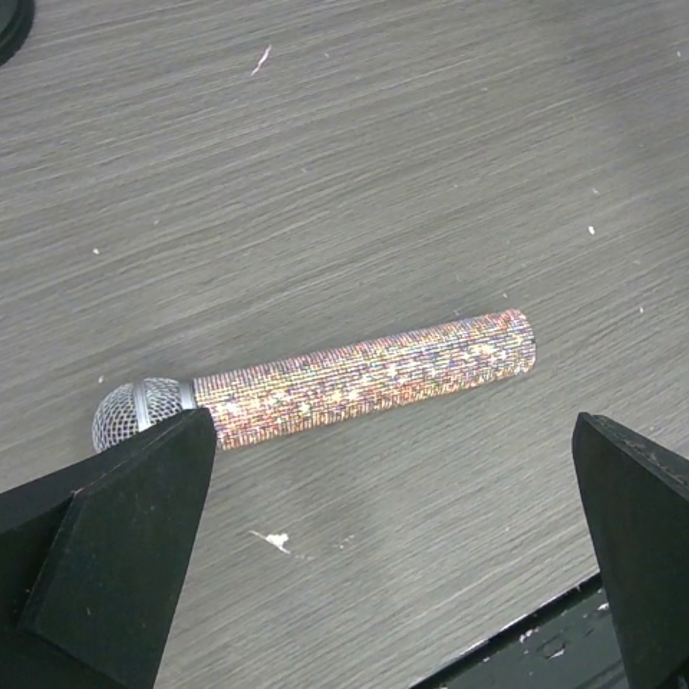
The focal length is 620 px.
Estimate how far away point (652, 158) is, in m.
0.436
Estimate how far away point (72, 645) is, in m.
0.085
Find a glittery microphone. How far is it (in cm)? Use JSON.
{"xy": [369, 376], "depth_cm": 31.8}
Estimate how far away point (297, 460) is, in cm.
34.1
